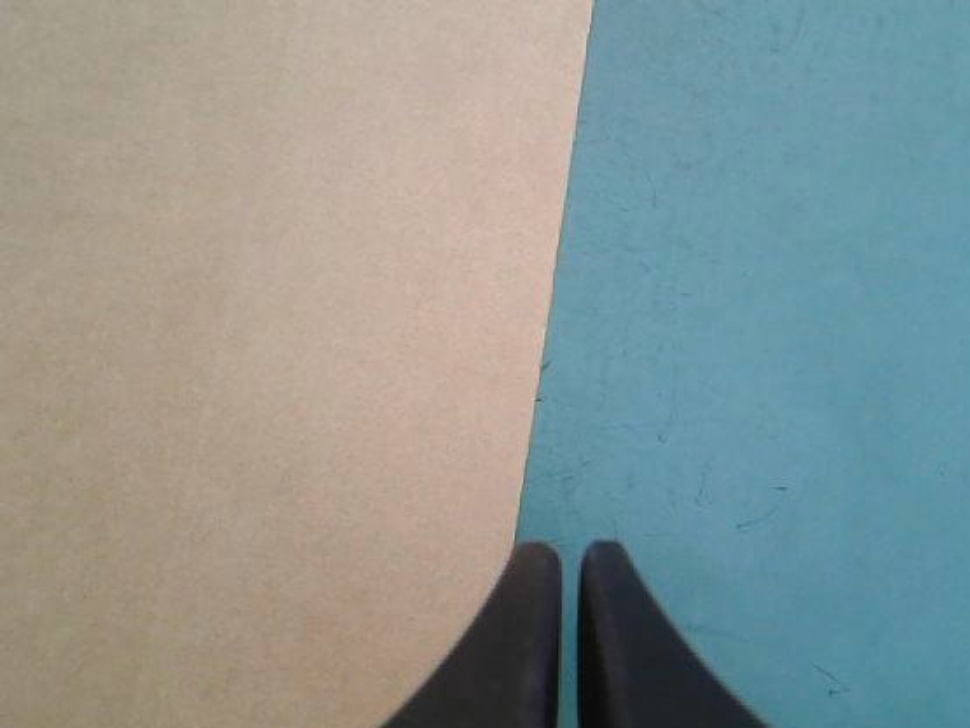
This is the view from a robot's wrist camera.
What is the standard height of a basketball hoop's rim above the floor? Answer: 10 feet (about 3.05 metres)
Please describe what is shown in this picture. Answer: The picture shows two dark gripper fingers at the bottom edge, above a plain tan surface on the left and a blue surface with small dark marks on the right.
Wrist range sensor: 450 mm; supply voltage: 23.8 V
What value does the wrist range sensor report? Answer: 450 mm
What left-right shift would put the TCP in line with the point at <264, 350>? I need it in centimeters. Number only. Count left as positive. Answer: +9.5
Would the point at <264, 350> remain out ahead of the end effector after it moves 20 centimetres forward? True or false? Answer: false
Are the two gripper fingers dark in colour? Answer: Yes, they are dark.
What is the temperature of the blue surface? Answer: The temperature of the surface cannot be determined from the photo.
